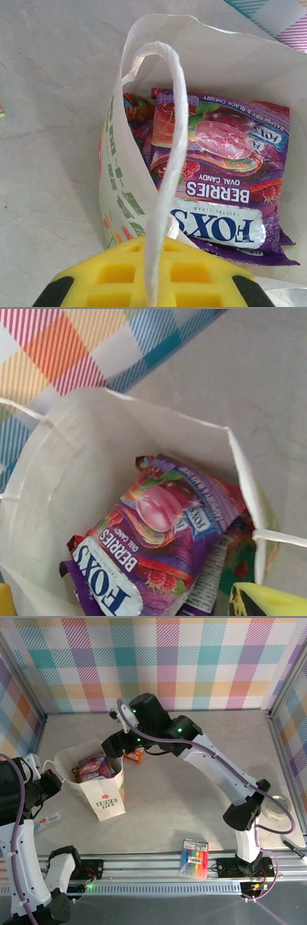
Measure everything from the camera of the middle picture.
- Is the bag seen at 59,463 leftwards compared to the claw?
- Yes
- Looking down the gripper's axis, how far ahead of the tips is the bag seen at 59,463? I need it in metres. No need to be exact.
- Around 0.22 m forward.
